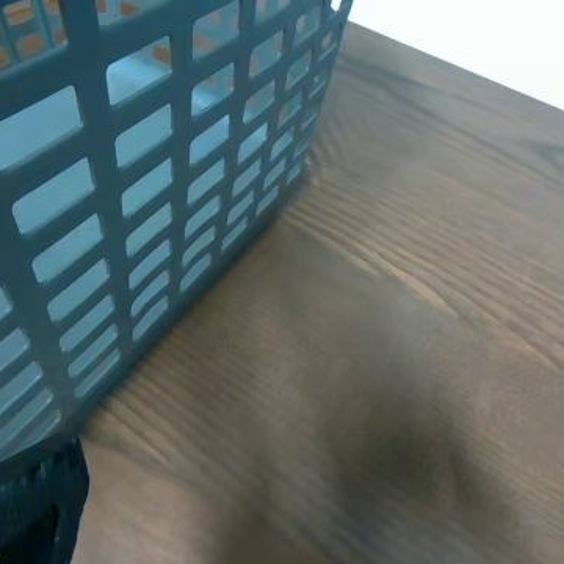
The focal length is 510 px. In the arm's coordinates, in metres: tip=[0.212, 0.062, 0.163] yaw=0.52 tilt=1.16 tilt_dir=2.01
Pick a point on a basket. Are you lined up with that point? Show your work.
Basket: at (66, 138)
Spot straight below the gripper: below the image
Error right in the image ≈ -0.070 m
Error up in the image ≈ 0.078 m
Image right, in the arm's axes = (cos(yaw), sin(yaw)) = (cos(0.52), sin(0.52)) = (0.868, 0.497)
Image up, in the arm's axes = (-sin(yaw), cos(yaw)) = (-0.497, 0.868)
Move = error right × image right + error up × image up = -0.070 × (0.868, 0.497) + 0.078 × (-0.497, 0.868) = (-0.100, 0.033) m
Goal = tip + move = (0.212, 0.062) + (-0.100, 0.033) = (0.112, 0.095) m
Length of the move = √((-0.100)² + 0.033²) = 0.105 m
Lined up (within 0.02 m)? 0.105 ≥ 0.02, so no
